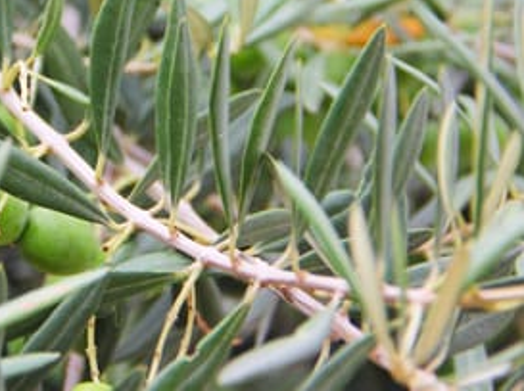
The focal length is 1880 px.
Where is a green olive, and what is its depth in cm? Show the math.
Position in the image: (60, 242)
Endpoints: (23, 230), (102, 257)
Span in the image = sqrt((102 - 23)^2 + (257 - 230)^2) = 83 px
True span ≈ 1.8 cm
Depth = focal length * true span / span in the image = 1880 * 1.8 / 83 = 40.8 cm
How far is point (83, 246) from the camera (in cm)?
41.7
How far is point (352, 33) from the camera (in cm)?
54.5
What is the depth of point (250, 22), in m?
0.474
